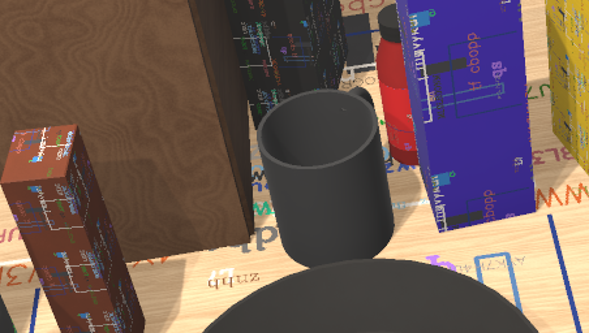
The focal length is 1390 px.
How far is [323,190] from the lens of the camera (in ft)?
3.013

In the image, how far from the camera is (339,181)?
915 millimetres

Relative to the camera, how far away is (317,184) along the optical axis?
91.4 cm

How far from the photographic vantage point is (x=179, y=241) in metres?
0.998

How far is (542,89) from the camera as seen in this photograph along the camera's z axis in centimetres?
107.8

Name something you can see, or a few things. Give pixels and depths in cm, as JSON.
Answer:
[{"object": "box", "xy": [464, 63], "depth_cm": 88.3}, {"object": "mug", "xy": [332, 193], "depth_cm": 92.1}]

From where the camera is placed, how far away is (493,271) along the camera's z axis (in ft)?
3.095

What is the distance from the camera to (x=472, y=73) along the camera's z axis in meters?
0.889

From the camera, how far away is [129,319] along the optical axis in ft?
3.020

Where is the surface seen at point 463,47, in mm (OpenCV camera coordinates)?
(107, -75, 875)
